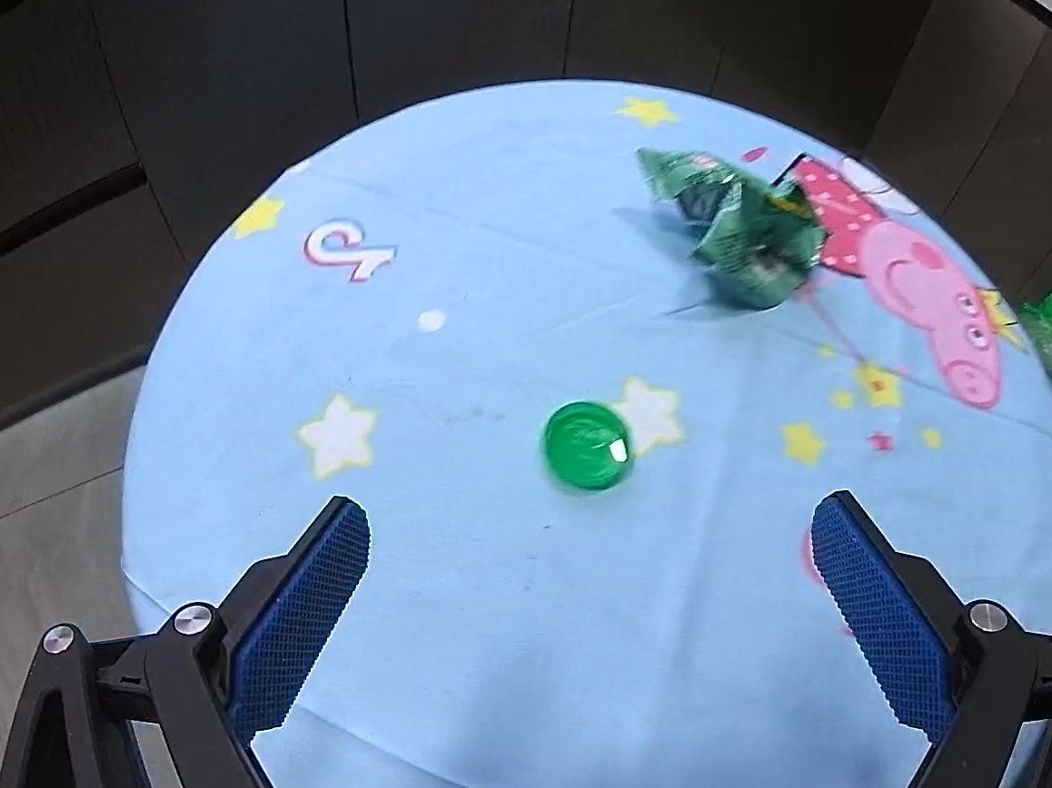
What's the actual width across the small green bottle cap near (x=586, y=439)? Give it in cm.
Answer:
Roughly 3.7 centimeters.
If I'm looking through this camera, how far away is the green wrapper near (x=762, y=239)? Give it in cm.
Answer:
Estimated at 30.8 centimeters.
What distance is the blue cartoon cloth near (x=565, y=702) from the camera at? Give it in cm.
Answer:
Close to 17.3 centimeters.
